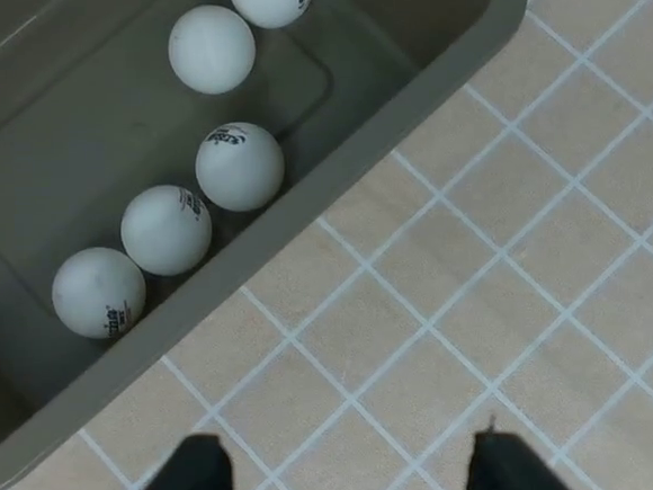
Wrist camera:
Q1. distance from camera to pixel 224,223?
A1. It's roughly 18.8 in from the lens.

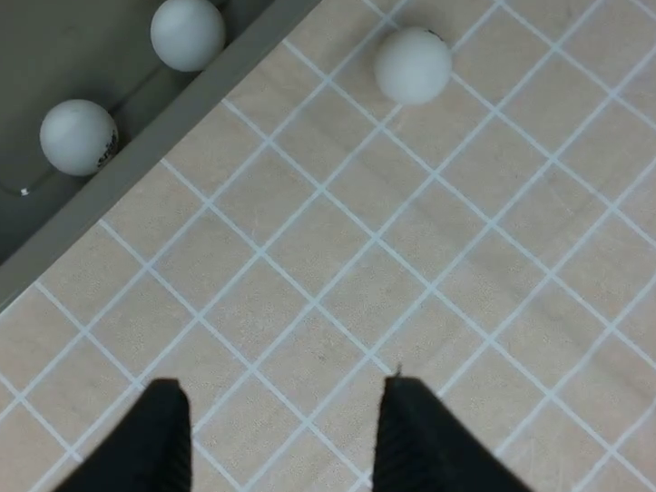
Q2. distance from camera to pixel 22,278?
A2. It's roughly 13.6 in from the lens.

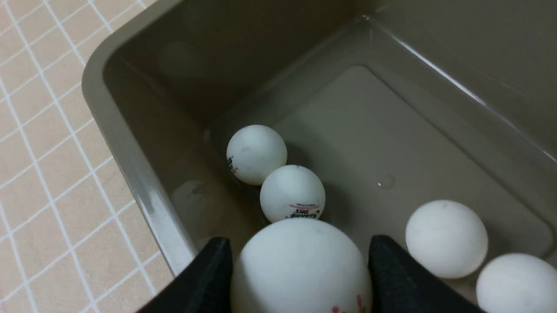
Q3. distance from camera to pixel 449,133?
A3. It's roughly 9.9 in from the lens.

